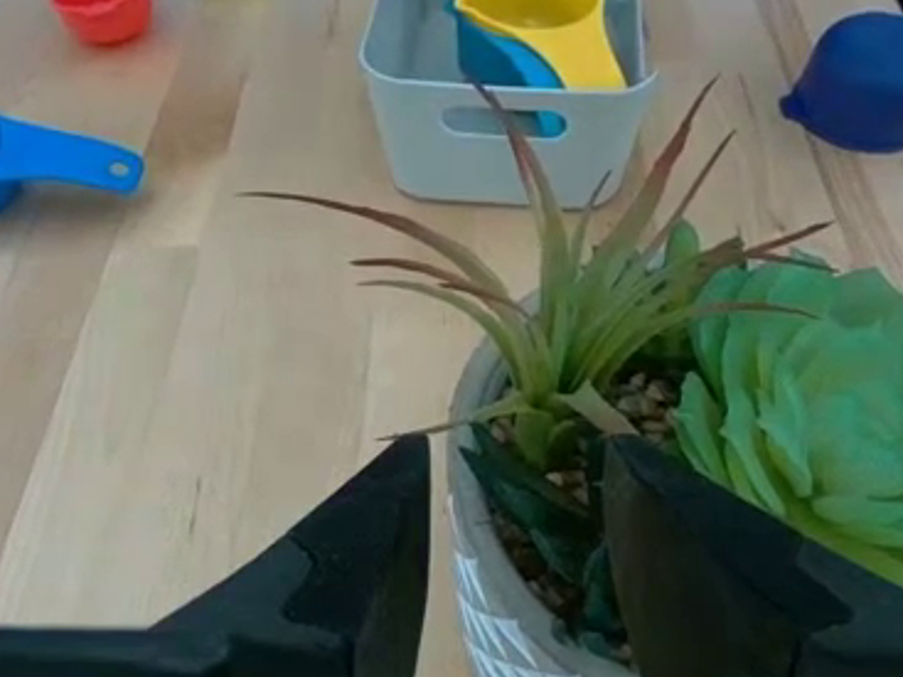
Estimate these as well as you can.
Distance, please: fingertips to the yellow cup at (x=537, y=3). My estimate: 39.5 cm.
